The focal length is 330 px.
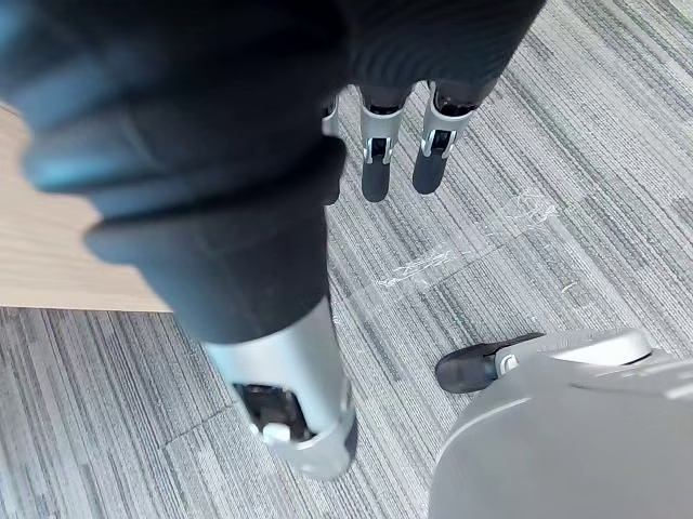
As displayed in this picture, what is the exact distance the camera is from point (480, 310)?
1.795 ft

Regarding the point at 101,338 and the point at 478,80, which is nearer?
the point at 478,80

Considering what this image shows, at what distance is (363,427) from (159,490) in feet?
1.49

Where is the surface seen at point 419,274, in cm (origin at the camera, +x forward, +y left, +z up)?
(58.1, -14.6, -0.4)

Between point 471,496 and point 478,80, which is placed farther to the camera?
point 471,496

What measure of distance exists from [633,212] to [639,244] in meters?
0.05

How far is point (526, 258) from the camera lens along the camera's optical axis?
53.8 centimetres

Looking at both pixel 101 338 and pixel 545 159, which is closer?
pixel 545 159

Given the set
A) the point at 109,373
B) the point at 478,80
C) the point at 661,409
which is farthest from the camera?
the point at 109,373

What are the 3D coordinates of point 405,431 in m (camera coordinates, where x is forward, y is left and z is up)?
(0.558, -0.116, -0.271)

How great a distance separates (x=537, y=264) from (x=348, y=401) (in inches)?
22.01

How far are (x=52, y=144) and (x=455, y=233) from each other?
58.4cm

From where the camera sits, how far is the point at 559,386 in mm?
218

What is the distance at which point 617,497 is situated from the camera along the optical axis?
0.13 m

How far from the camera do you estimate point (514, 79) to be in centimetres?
58.1

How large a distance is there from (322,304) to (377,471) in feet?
1.97

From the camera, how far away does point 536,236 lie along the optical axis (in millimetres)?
539

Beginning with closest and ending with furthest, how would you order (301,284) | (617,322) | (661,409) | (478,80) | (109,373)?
(301,284), (478,80), (661,409), (617,322), (109,373)

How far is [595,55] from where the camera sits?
54.8 cm

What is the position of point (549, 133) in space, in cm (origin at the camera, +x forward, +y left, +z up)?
(55.3, -35.7, 23.3)

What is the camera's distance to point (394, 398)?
56.9 cm

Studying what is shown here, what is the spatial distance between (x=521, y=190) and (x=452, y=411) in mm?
385

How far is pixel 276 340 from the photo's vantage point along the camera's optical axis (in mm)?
61
